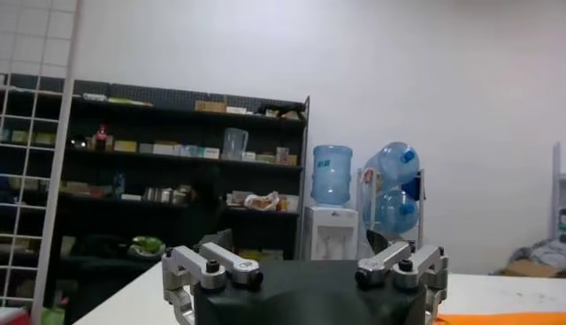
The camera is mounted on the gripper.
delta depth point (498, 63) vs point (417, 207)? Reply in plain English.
Point (498, 63) sits deeper in the scene than point (417, 207), by 0.52 m.

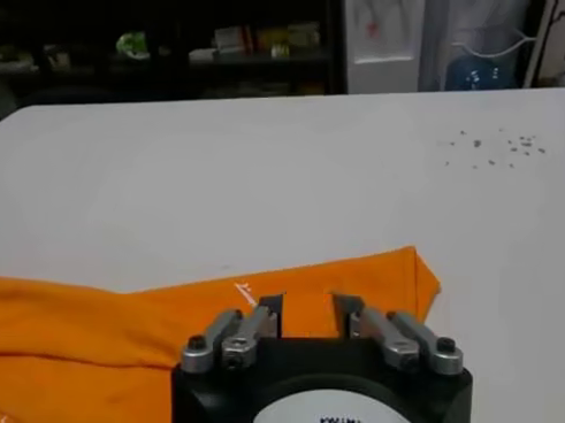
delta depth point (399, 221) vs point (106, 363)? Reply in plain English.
Point (399, 221) sits deeper in the scene than point (106, 363), by 0.08 m.

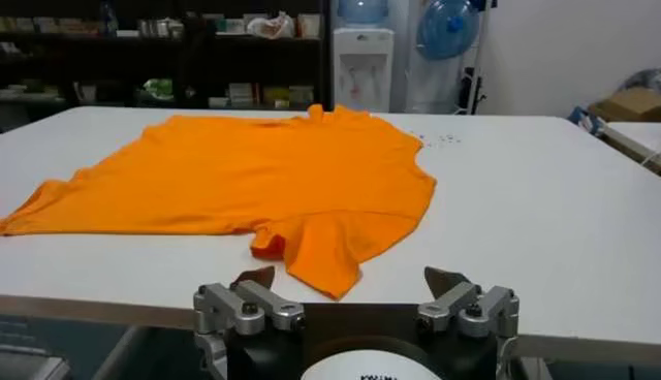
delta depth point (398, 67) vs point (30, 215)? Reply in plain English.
Point (398, 67) sits deeper in the scene than point (30, 215), by 1.55 m.

